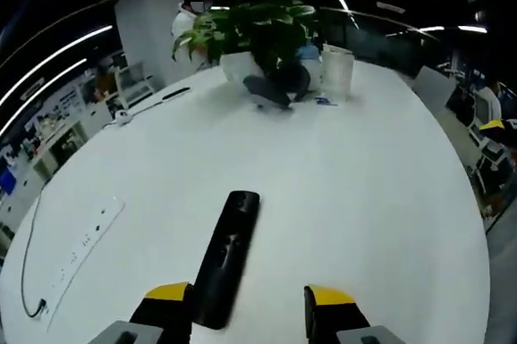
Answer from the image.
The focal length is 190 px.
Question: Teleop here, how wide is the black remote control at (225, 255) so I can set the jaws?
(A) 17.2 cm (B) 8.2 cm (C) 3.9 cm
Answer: C

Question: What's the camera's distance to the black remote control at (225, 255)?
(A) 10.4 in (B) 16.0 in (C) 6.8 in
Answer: C

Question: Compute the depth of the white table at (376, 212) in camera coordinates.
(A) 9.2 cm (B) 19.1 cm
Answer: B

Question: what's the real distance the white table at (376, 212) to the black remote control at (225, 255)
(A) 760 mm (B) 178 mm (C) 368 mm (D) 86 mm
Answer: B

